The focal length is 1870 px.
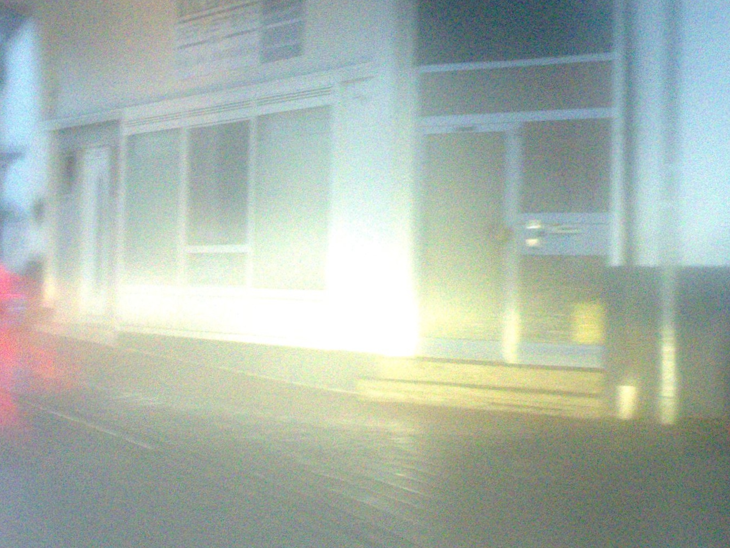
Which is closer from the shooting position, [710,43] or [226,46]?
[710,43]

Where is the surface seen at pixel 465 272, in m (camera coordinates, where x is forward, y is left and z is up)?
(15.94, -0.85, 0.02)

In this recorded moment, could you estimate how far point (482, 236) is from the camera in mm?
15633

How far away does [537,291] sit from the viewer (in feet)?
49.6

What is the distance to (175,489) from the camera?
435 inches

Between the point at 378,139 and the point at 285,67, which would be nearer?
the point at 378,139

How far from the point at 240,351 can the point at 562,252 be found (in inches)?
181

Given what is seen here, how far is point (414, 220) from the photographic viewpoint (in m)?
15.8

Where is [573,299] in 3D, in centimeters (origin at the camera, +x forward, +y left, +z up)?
(1490, -165, -20)

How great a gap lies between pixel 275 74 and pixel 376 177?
269 centimetres

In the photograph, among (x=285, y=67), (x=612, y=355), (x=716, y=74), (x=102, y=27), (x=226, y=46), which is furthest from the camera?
(x=102, y=27)

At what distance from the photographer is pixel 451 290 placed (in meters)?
15.9

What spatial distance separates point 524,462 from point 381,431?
14.4 feet

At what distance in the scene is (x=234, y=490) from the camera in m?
11.1

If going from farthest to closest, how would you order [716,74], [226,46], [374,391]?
[226,46] > [374,391] > [716,74]

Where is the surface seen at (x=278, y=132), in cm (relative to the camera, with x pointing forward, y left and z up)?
(1793, 83, 135)

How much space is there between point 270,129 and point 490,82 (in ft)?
9.50

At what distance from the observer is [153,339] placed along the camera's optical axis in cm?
2024

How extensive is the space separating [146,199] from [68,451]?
839 centimetres

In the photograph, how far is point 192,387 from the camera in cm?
1733

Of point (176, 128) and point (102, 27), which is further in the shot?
point (102, 27)

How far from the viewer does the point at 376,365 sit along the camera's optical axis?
53.2 feet

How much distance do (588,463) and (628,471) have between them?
306mm
